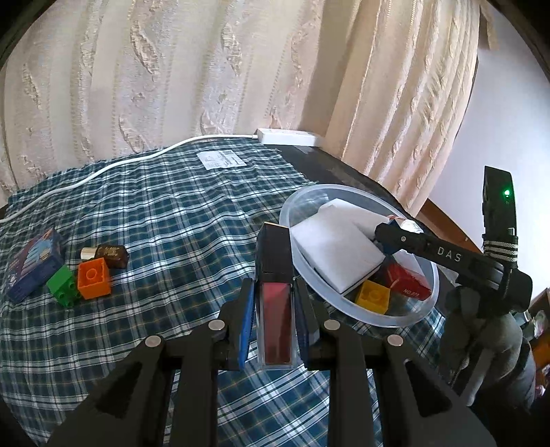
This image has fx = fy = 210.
[request] From this vantage point, how far off is the desk at 165,220?
[reply] ~9.4 inches
[request] What's the range from the camera to the red lipstick tube at 277,320?
[reply] ~4.1 inches
[request] How far from the camera would you say the orange brick at 94,277 is?
[reply] ~5.5 inches
